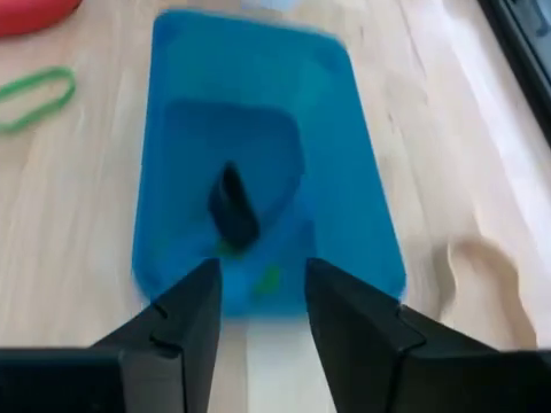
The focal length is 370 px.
### Is the teal-blue bin at (x=255, y=107) within a radius of 10in around the gripper fingertips? (yes/no)
yes

